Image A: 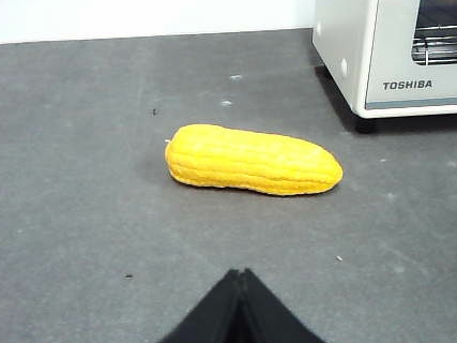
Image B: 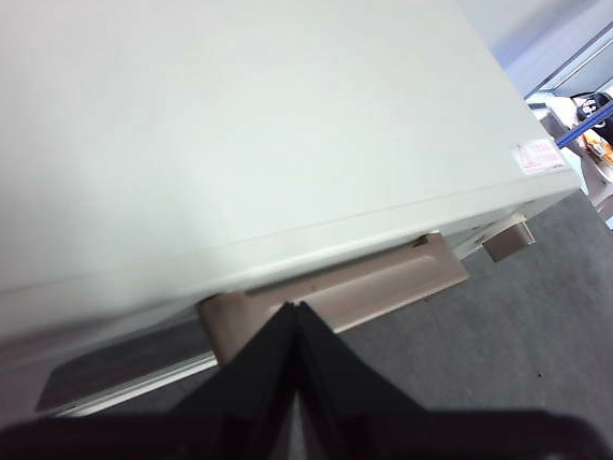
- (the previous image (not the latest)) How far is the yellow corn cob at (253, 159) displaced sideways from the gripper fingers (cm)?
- Right 0.9 centimeters.
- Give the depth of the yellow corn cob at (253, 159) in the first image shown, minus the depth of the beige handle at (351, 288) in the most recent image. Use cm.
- 15.2 centimeters.
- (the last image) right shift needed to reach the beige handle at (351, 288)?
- Yes.
